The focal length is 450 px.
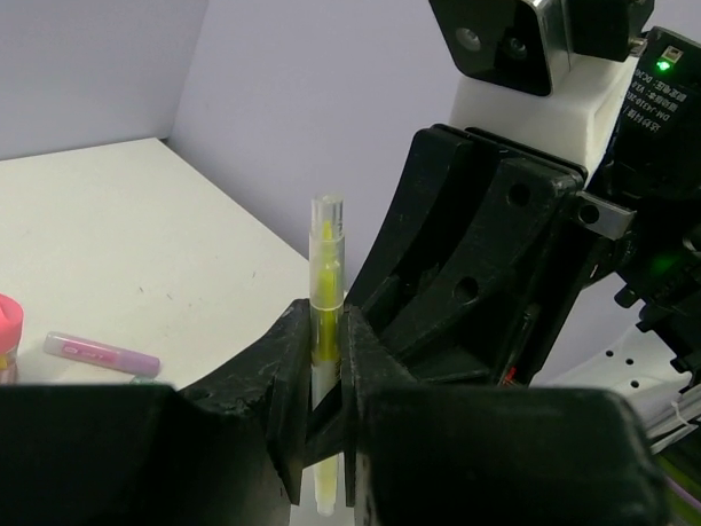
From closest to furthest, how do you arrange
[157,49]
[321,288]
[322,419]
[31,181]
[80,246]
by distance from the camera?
[321,288]
[322,419]
[80,246]
[31,181]
[157,49]

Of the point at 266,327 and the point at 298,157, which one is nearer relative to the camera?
the point at 266,327

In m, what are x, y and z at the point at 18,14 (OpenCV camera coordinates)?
(-0.405, -0.304, 0.540)

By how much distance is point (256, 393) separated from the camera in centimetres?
7.5

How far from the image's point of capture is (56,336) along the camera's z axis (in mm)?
465

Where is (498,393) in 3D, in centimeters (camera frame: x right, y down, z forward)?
(1.1, 1.0, 3.4)

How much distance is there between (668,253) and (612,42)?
143 mm

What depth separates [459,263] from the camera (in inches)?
5.79

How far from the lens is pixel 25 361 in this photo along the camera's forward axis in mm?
450

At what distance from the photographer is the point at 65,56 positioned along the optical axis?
0.622 m

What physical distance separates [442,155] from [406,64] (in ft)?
1.889

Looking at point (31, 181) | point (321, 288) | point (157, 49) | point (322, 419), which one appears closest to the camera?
point (321, 288)

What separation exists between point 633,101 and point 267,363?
182 mm

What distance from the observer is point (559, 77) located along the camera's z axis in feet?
0.473

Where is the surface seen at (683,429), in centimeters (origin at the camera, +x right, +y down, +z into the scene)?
(48.0, 24.0, 64.7)

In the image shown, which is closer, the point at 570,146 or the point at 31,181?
the point at 570,146

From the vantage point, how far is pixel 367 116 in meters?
0.720

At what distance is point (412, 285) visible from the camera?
0.171 metres

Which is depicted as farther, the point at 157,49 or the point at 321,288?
the point at 157,49

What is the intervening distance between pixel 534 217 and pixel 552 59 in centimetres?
4.9

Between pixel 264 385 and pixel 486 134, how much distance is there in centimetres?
12.6

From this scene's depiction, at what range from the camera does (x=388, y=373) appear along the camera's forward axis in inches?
3.44

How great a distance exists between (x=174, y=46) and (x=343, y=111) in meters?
0.319
